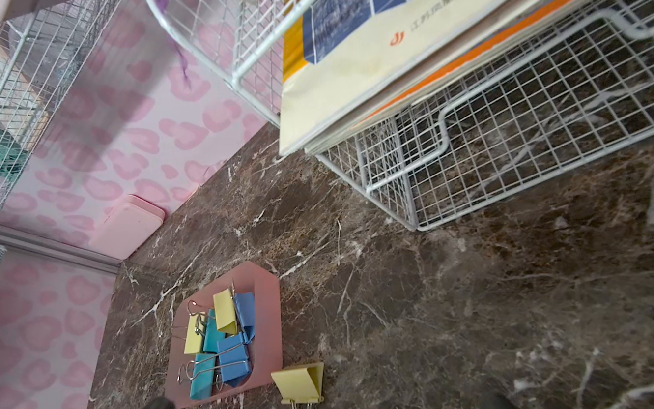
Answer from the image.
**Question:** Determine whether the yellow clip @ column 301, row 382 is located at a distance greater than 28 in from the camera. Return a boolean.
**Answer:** False

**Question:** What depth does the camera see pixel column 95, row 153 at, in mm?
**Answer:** Estimated at 618 mm.

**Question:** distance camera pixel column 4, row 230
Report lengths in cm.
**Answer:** The camera is 70.3 cm from pixel column 4, row 230.

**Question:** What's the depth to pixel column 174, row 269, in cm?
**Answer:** Its depth is about 61.7 cm.

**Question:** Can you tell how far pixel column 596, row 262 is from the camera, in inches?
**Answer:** It's 8.3 in away.

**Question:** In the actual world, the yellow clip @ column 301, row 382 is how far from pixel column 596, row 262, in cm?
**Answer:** The distance is about 24.8 cm.

